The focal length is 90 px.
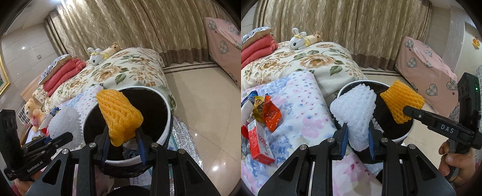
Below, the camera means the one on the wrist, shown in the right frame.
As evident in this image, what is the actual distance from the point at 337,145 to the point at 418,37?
235.7 centimetres

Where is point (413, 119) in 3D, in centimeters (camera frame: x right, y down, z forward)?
(14.0, 5.0, 19.5)

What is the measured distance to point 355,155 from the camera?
157 mm

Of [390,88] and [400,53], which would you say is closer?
[390,88]

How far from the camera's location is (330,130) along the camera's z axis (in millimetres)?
180

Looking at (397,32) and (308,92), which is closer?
(308,92)

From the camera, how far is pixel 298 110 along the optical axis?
0.202 metres

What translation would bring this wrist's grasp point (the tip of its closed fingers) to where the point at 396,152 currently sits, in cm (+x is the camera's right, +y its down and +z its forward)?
(3.0, 0.6, -7.2)

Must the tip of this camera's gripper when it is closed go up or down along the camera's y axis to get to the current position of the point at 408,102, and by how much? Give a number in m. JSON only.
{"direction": "up", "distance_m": 0.029}

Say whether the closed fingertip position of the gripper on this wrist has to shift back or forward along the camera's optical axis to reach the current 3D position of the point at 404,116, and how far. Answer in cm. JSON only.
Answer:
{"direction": "forward", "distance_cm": 3.1}

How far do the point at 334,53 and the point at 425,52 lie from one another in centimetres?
151.9

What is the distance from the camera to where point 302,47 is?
0.569 m

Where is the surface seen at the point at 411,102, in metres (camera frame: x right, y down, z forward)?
(0.100, 0.007, 0.151)

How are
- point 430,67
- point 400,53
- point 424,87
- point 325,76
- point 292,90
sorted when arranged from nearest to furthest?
1. point 292,90
2. point 325,76
3. point 430,67
4. point 424,87
5. point 400,53

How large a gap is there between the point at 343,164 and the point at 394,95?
16.0 centimetres

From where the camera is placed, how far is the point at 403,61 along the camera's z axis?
4.856 feet

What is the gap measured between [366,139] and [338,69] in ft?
1.216

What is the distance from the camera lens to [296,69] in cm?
35.7

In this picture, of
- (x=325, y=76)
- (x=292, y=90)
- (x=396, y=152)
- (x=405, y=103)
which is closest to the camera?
(x=396, y=152)

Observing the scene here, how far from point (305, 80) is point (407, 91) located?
320 mm

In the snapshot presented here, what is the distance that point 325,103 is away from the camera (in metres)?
0.261

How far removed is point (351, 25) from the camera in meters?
1.066

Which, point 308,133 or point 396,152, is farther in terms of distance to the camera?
point 308,133

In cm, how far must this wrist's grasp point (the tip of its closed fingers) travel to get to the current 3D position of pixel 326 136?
8.1

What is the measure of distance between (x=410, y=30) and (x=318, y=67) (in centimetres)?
199.3

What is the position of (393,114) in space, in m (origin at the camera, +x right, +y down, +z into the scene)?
(0.075, 0.031, 0.180)

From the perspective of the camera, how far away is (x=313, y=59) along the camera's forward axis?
398mm
